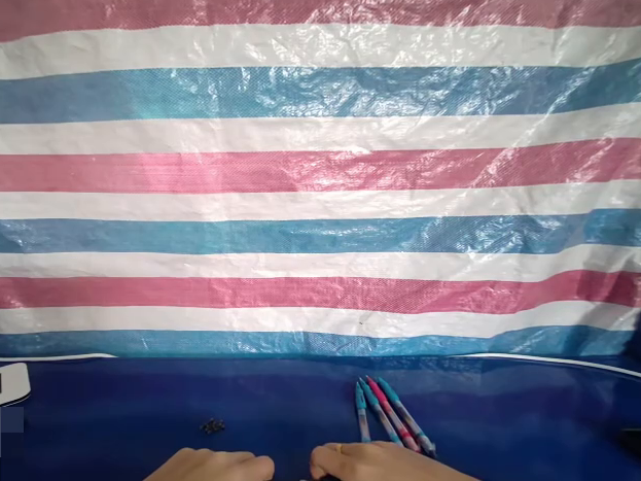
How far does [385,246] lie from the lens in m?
0.568

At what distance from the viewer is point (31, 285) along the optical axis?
19.18 inches

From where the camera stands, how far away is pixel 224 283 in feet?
1.773

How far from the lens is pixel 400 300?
568 millimetres

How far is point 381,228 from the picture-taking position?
21.81 inches

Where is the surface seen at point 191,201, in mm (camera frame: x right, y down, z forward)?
(-194, -79, 471)

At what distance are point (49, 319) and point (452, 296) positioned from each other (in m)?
0.681

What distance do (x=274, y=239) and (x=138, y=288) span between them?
0.264 m

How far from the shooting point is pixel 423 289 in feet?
1.859

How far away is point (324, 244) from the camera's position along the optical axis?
1.775ft

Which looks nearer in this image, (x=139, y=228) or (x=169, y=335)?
(x=139, y=228)

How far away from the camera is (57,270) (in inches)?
19.12

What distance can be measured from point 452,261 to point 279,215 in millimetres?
286

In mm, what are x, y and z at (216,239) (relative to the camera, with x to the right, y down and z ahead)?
(-165, -3, 506)

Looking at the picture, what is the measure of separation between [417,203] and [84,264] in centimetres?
55.7

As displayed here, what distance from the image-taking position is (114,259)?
49.6cm

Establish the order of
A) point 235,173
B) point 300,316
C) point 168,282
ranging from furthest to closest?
1. point 300,316
2. point 168,282
3. point 235,173

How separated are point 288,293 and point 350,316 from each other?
115mm

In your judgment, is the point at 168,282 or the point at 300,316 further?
the point at 300,316

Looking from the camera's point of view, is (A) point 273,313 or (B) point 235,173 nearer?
(B) point 235,173

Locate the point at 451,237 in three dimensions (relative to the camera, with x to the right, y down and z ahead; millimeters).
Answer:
(201, -6, 566)

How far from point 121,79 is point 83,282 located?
16.47 inches

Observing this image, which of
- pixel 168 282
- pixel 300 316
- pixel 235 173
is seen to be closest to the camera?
pixel 235 173
